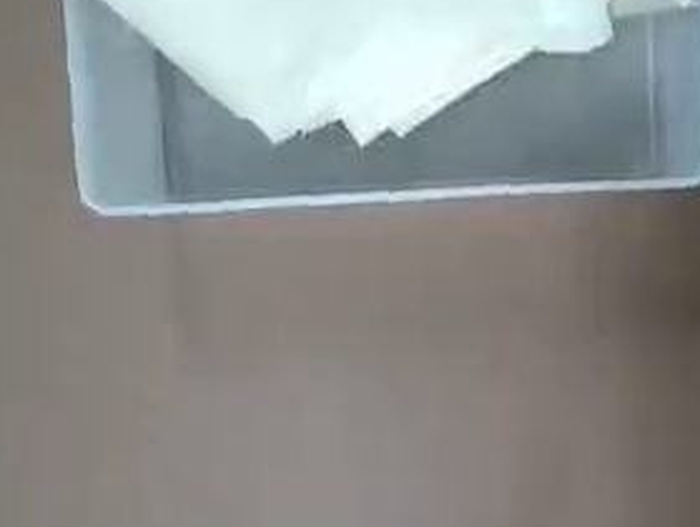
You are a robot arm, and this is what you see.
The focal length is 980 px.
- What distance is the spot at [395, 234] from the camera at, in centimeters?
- 59.4 centimetres, roughly.
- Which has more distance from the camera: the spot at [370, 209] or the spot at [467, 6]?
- That would be the spot at [370, 209].
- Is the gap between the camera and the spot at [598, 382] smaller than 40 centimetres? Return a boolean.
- False
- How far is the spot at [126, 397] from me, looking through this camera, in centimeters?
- 61.9 centimetres, roughly.
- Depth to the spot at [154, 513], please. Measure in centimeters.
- Depth: 61.6 centimetres.
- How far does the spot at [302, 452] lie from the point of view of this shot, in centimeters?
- About 60.2 centimetres from the camera.
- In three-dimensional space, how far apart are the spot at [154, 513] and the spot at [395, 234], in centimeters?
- Roughly 23.1 centimetres in a straight line.
